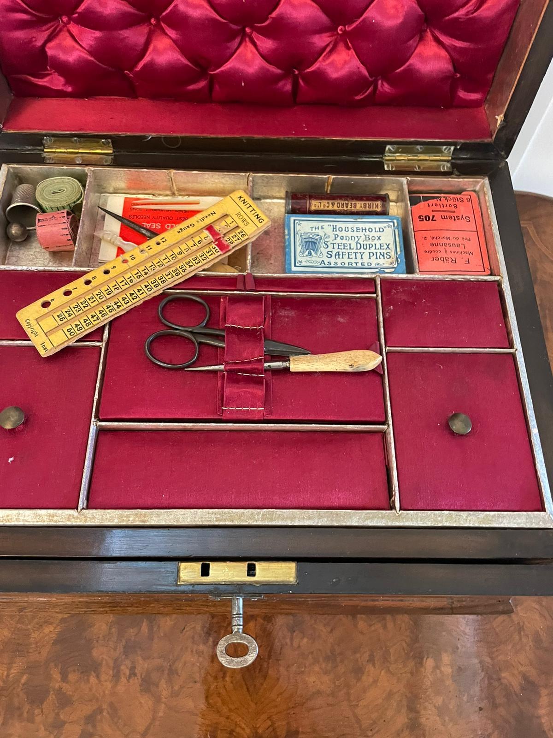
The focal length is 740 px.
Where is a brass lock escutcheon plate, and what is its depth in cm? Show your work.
Location: (238, 573)
Edge pixels: (179, 573), (297, 571)
Size in the image = sqrt((297 - 179)^2 + (573 - 571)^2) = 118 px
Physical size ≈ 5.1 cm
Depth = focal length * physical size / size in the image = 740 * 5.1 / 118 = 32.0 cm
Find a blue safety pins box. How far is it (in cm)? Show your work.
Location: (344, 244)
Edge pixels: (287, 243), (402, 246)
Size in the image = sqrt((402 - 287)^2 + (246 - 243)^2) = 115 px
Physical size ≈ 6.3 cm
Depth = focal length * physical size / size in the image = 740 * 6.3 / 115 = 40.5 cm
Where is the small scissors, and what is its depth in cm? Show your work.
Location: (206, 336)
Edge pixels: (153, 333), (310, 352)
Size in the image = sqrt((310 - 153)^2 + (352 - 333)^2) = 158 px
Physical size ≈ 7.7 cm
Depth = focal length * physical size / size in the image = 740 * 7.7 / 158 = 36.1 cm
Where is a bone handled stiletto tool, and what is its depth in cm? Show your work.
Location: (319, 362)
Edge pixels: (184, 370), (380, 360)
Size in the image = sqrt((380 - 184)^2 + (370 - 360)^2) = 196 px
Physical size ≈ 9.3 cm
Depth = focal length * physical size / size in the image = 740 * 9.3 / 196 = 35.1 cm
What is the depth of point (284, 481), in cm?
33.8
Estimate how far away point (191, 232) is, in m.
0.38
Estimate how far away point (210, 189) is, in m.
0.42
